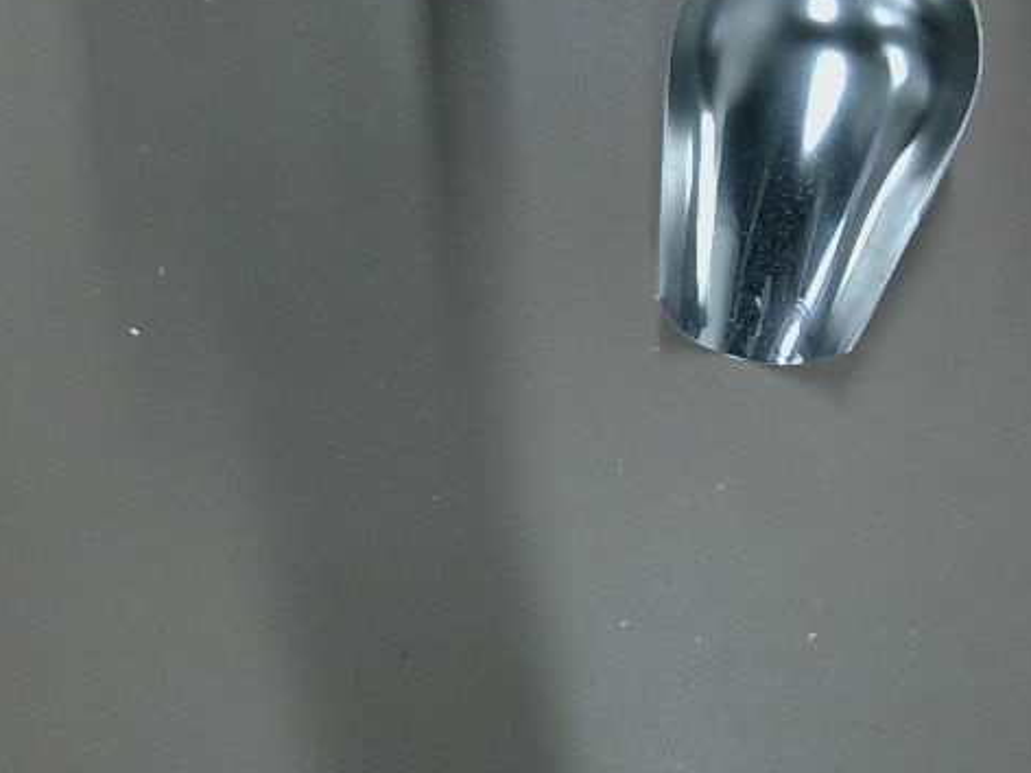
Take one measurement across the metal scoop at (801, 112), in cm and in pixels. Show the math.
Physical size ≈ 9.4 cm
Endpoints: (669, 100), (963, 127)
Apparent size = √((963 − 669)² + (127 − 100)²) = 295 px
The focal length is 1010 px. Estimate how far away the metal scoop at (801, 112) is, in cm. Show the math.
Distance = focal length × physical size ÷ apparent size = 1010 × 9.4 ÷ 295 = 32.2 cm
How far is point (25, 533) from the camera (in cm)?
35.4
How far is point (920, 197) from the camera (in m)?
0.329
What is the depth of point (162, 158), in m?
0.348
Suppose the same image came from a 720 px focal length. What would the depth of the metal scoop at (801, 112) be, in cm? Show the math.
Distance = focal length × physical size ÷ apparent size = 720 × 9.4 ÷ 295 = 22.9 cm
